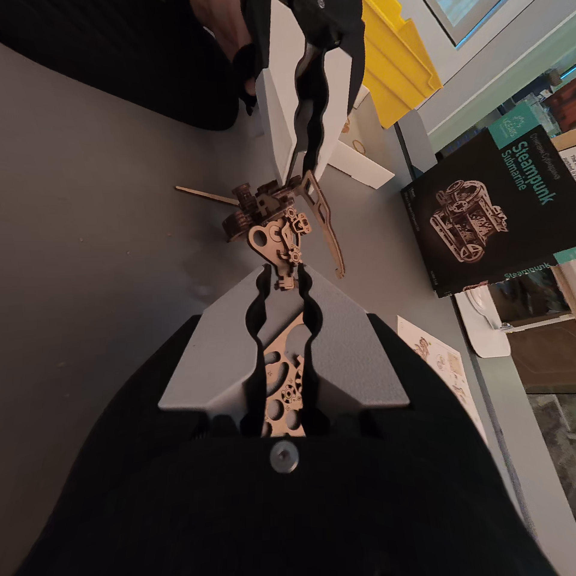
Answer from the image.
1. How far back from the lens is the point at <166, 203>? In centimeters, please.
~17.9 centimeters
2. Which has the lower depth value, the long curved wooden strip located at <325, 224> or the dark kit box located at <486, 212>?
the long curved wooden strip
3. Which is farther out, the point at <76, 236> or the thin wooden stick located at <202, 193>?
the thin wooden stick located at <202, 193>
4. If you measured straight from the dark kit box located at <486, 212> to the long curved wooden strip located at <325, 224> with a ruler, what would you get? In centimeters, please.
~29.4 centimeters
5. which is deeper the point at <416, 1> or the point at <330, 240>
the point at <416, 1>
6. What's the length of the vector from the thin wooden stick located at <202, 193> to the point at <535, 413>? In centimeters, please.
~346.4 centimeters
